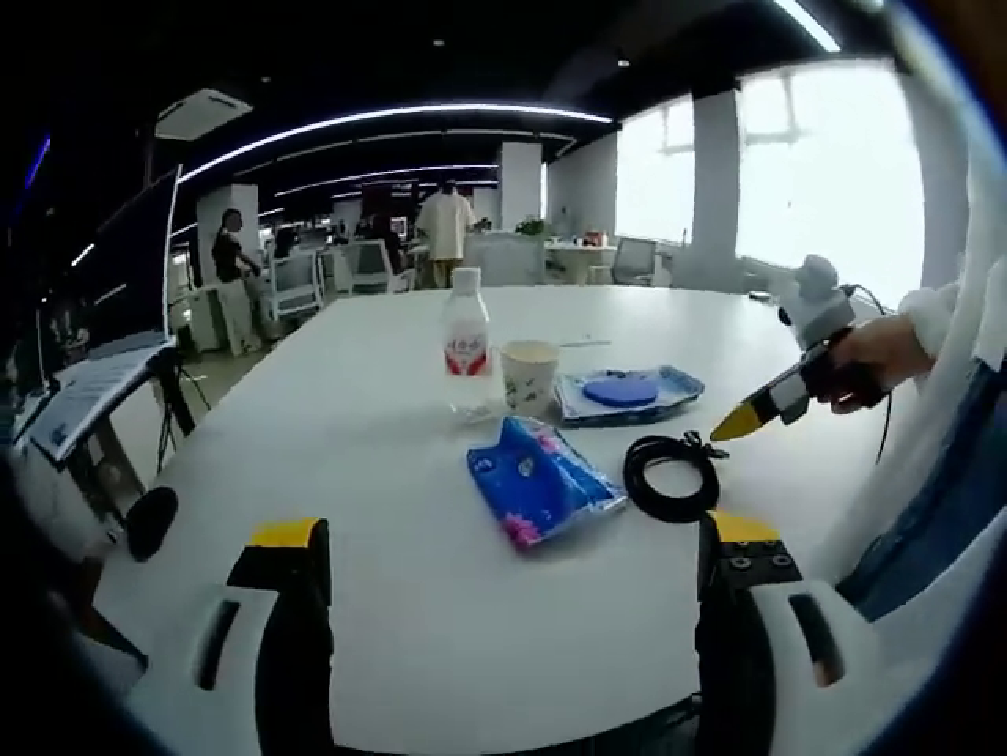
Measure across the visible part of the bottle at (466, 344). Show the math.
Actual size ≈ 4.9 cm
Endpoints: (442, 346), (488, 343)
Size in the image = sqrt((488 - 442)^2 + (346 - 343)^2) = 46 px
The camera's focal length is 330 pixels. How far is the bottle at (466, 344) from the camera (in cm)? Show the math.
Depth = focal length * actual size / size in the image = 330 * 4.9 / 46 = 35.2 cm
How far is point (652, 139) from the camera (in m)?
3.068
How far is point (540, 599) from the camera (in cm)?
19.1
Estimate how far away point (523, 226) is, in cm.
371.6
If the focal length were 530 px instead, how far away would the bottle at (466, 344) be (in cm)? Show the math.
Depth = focal length * actual size / size in the image = 530 * 4.9 / 46 = 56.5 cm
